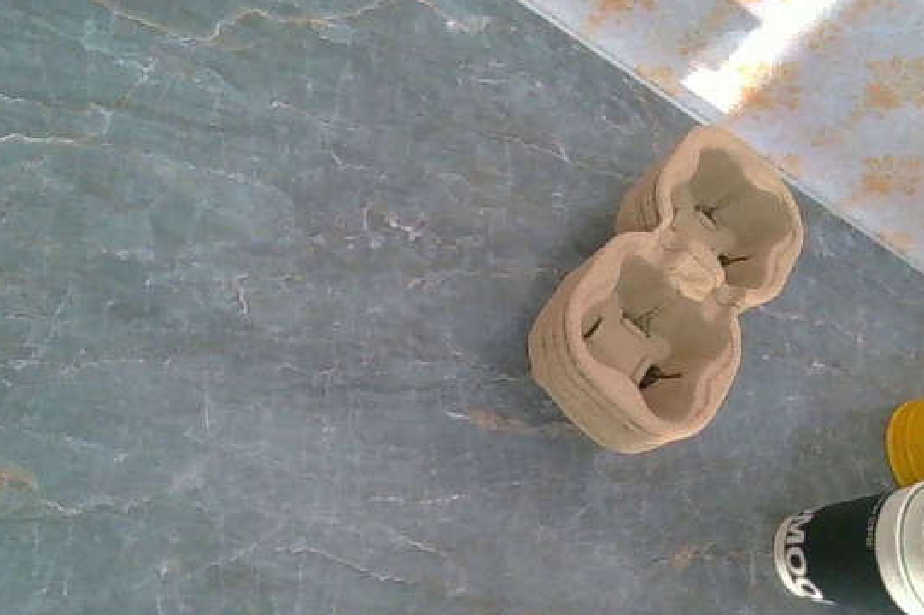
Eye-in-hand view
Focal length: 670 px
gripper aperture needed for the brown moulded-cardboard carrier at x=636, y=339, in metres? 0.100 metres
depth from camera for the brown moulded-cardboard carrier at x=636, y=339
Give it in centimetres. 41.4 centimetres
